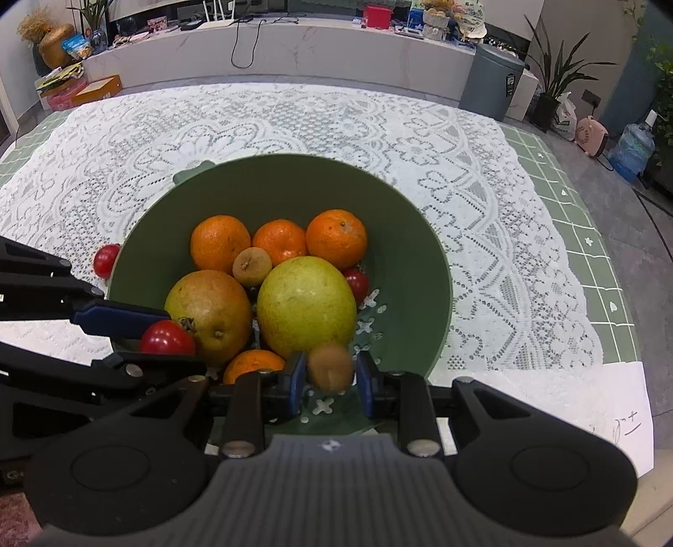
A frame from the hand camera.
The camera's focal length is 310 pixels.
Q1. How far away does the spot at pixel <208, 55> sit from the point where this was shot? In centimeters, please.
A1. Somewhere near 131.0 cm.

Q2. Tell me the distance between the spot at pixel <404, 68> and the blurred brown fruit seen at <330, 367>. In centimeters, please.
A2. The distance is about 171.2 cm.

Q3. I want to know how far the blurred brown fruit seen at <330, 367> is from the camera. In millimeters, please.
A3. The camera is 143 mm from the blurred brown fruit seen at <330, 367>.

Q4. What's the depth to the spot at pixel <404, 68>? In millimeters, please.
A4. Roughly 1343 mm.

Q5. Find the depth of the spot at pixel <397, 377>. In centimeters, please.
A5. The camera is 10.5 cm from the spot at pixel <397, 377>.

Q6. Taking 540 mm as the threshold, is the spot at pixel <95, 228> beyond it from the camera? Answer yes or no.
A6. no

